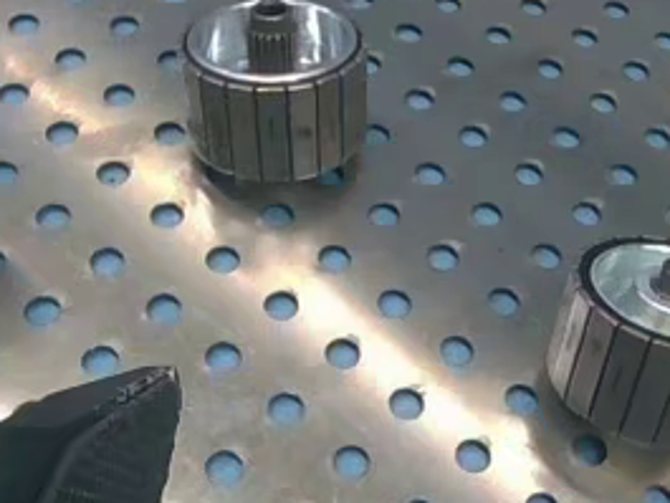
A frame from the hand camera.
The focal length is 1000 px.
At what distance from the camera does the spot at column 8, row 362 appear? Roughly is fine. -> 19 cm
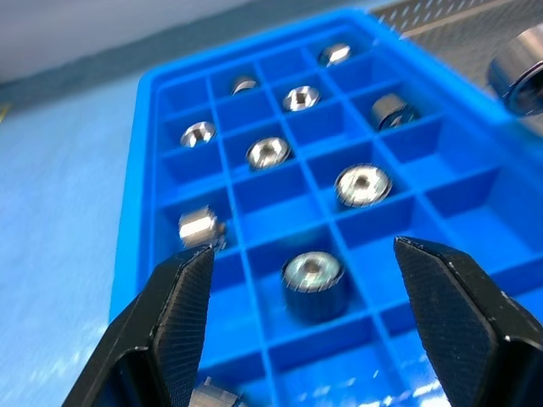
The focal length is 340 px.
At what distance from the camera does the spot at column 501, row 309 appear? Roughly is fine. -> 6 cm
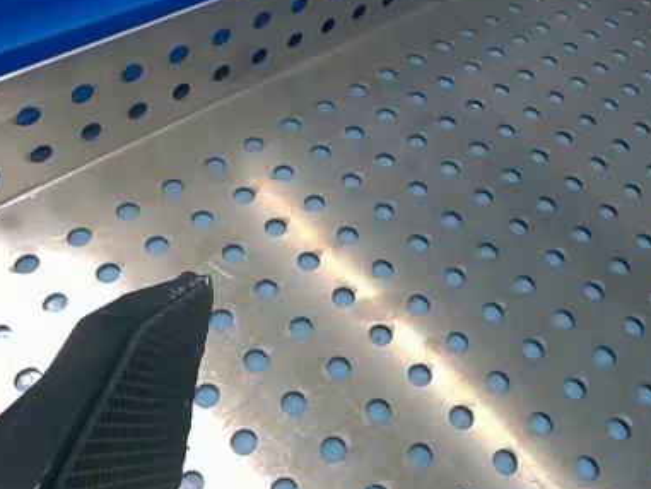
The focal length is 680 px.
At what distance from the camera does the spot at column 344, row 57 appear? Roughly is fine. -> 27 cm
